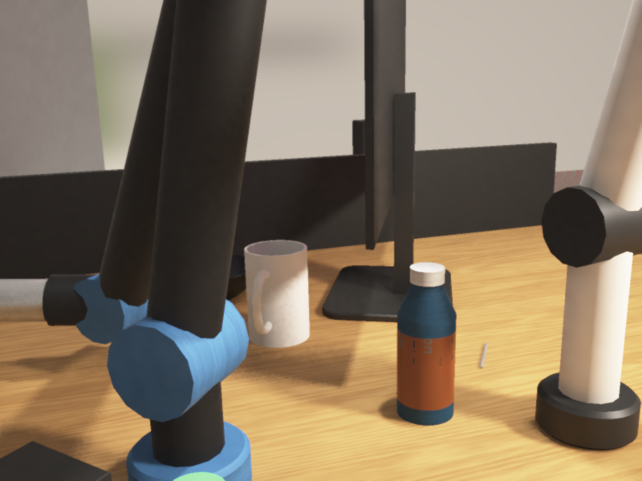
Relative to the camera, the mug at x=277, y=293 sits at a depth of 730 millimeters.
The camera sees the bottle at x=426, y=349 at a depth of 554 millimeters.
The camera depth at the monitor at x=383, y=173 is 698 millimeters.
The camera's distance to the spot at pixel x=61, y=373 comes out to 694 millimeters.
